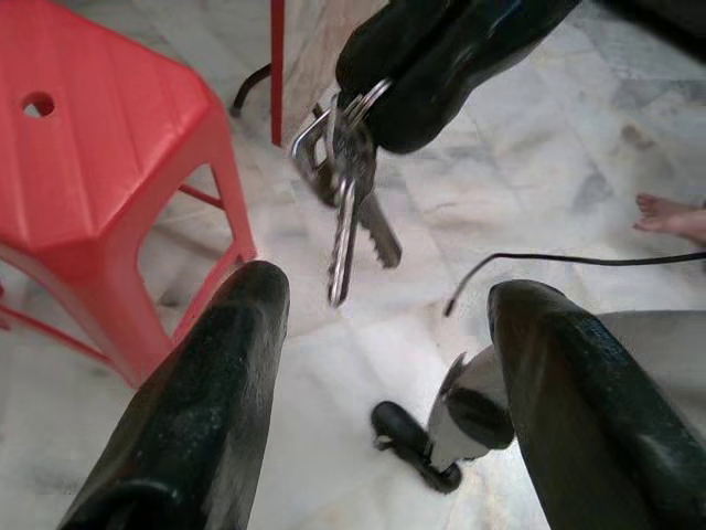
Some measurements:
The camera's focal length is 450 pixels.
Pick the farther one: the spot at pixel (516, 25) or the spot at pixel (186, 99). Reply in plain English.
Of the spot at pixel (516, 25) and the spot at pixel (186, 99), the camera is farther from the spot at pixel (186, 99).
